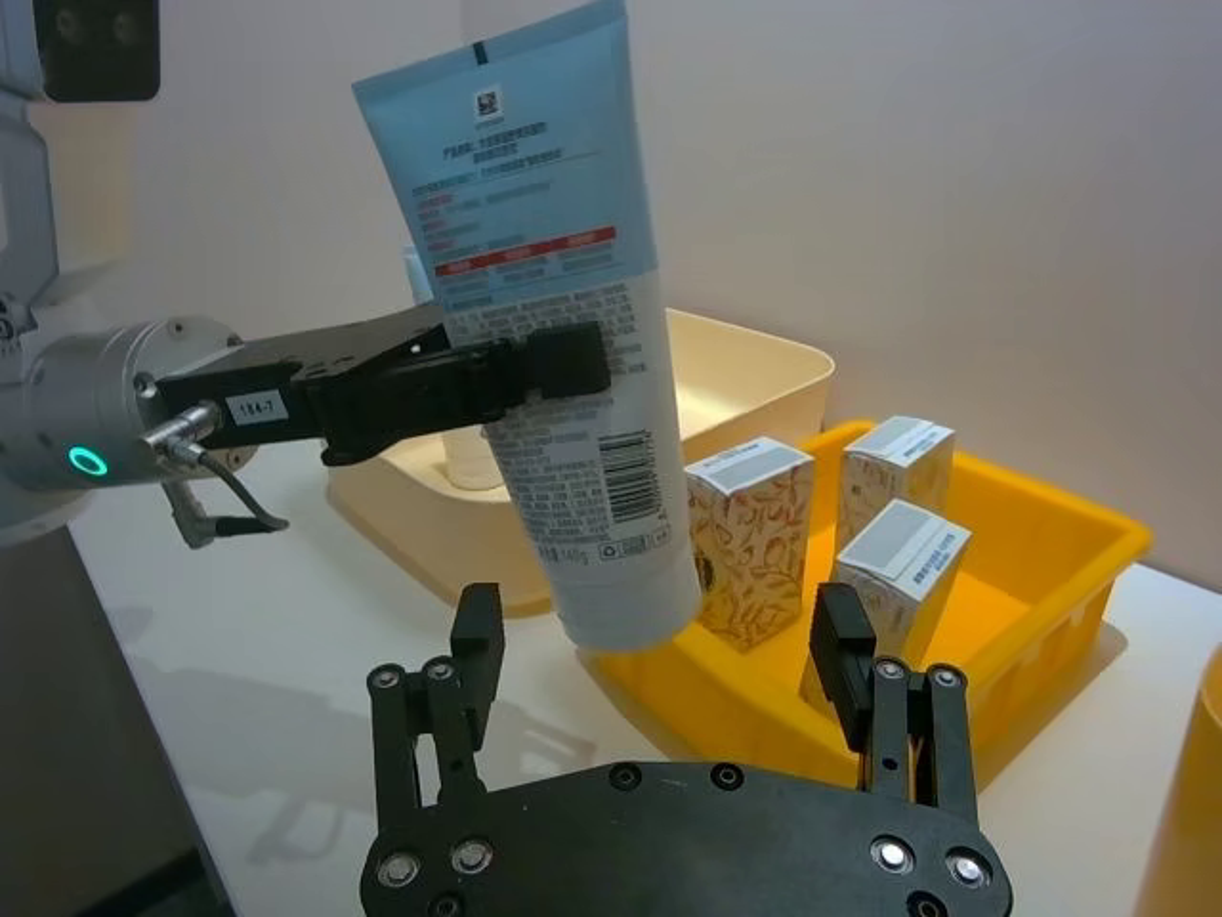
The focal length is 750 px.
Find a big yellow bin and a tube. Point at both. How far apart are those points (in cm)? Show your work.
Big yellow bin: pixel (1045, 558), depth: about 41.0 cm
Tube: pixel (503, 134), depth: about 17.8 cm
Difference across the image: about 29.5 cm
Depth difference = 41.0 - 17.8 = 23.2 cm
Total distance = sqrt(difference across the image^2 + depth difference^2) = sqrt(29.5^2 + 23.2^2) = 37.5 cm
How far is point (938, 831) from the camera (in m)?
0.111
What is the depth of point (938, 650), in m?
0.399
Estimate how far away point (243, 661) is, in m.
0.400
